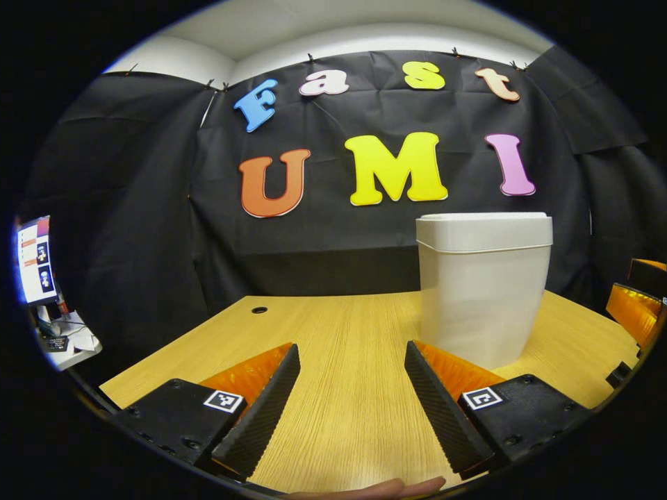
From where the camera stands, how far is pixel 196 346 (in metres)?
0.402

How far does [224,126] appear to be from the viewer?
77.7 centimetres

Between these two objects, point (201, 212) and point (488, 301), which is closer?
point (488, 301)

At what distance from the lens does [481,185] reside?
602 millimetres

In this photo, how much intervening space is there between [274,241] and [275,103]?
691 millimetres

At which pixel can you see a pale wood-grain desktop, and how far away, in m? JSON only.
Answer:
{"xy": [343, 389], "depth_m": 0.279}

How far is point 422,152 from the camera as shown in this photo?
656 mm

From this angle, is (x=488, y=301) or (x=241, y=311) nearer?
(x=488, y=301)

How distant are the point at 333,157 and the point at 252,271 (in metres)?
0.559

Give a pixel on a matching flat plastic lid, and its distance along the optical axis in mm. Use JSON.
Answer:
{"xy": [483, 230], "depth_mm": 203}

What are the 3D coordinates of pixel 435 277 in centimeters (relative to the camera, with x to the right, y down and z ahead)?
(13.3, 4.1, 26.8)

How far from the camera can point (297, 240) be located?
2.498 feet

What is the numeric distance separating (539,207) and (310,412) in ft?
3.188

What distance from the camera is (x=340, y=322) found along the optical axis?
52.3 centimetres

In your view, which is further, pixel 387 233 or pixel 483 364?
pixel 387 233

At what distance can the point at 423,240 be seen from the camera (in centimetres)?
32.0

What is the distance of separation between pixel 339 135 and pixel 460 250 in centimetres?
71.1

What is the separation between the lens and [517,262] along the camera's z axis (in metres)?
0.199

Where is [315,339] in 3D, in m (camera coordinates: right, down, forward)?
(-0.044, 0.220, 0.448)
